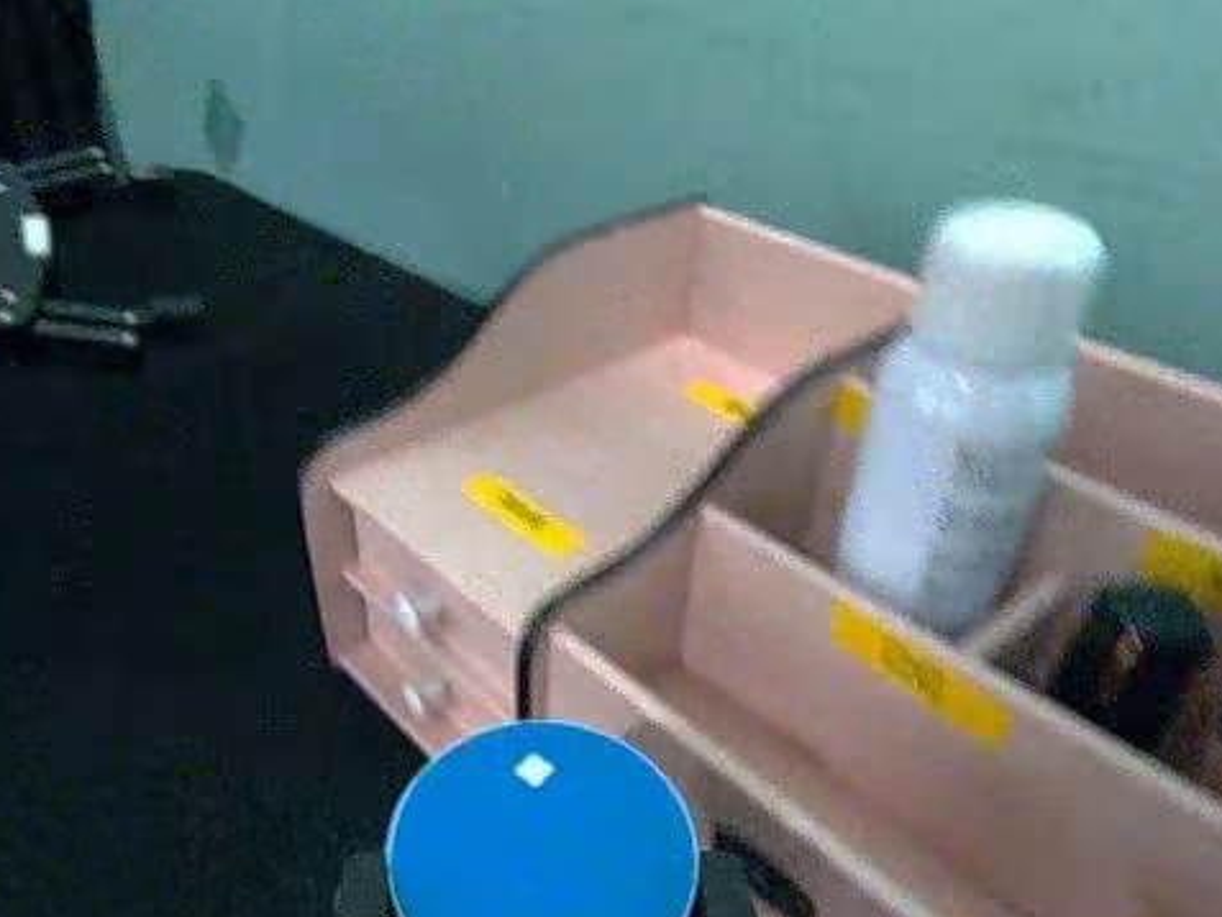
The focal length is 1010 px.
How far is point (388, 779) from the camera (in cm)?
34.4
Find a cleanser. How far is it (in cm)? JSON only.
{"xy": [967, 418], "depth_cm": 22.7}
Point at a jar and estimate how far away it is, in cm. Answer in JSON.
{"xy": [544, 887], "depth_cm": 14.7}
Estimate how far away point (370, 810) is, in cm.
33.4
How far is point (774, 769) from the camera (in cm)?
28.7
